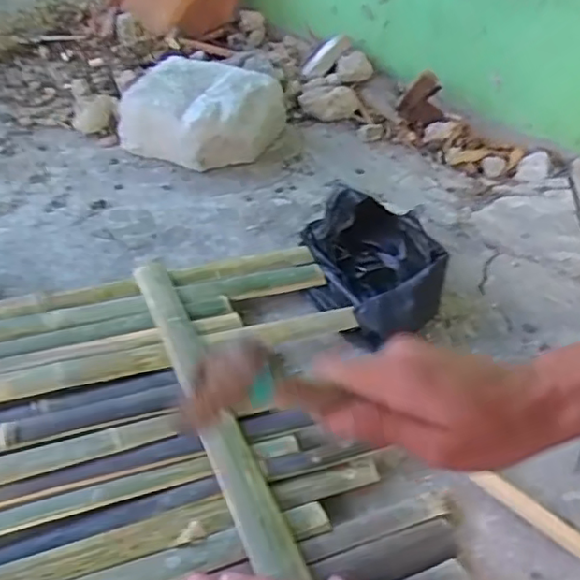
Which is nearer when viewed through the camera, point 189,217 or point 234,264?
point 234,264

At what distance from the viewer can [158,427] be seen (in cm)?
55.0

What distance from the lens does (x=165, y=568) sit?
1.463 ft

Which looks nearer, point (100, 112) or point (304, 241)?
point (304, 241)

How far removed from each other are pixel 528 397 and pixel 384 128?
83.7 centimetres

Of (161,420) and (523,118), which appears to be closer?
(161,420)

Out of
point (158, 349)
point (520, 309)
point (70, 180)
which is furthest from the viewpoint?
point (70, 180)

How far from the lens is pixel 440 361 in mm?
344

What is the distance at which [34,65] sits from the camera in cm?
131.7

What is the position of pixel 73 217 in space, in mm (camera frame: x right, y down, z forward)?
(-329, -110, 911)

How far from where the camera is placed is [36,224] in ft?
2.940

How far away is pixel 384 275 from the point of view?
74.2 centimetres

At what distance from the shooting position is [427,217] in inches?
34.73

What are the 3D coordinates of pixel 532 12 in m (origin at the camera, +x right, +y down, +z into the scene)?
(0.378, -0.431, 0.933)

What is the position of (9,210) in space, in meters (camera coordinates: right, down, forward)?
(-0.430, -0.121, 0.920)

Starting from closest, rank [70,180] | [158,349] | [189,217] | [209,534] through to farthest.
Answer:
1. [209,534]
2. [158,349]
3. [189,217]
4. [70,180]

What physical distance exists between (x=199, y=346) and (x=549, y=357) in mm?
361

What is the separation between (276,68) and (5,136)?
20.31 inches

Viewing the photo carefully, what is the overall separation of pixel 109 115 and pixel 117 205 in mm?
271

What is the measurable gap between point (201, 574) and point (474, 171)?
0.813 metres

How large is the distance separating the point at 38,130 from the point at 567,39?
3.004ft

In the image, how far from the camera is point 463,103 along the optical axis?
106.8cm

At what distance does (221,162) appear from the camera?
1.009m
